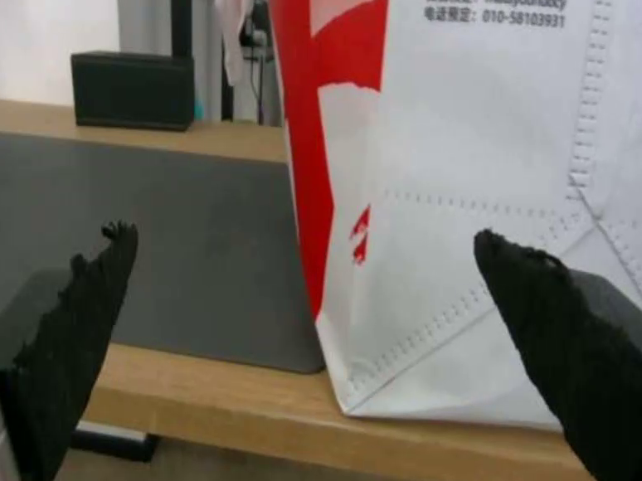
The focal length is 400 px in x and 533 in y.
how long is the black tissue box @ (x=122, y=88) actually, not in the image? 21.4 cm
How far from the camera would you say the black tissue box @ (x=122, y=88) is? 71.7 cm
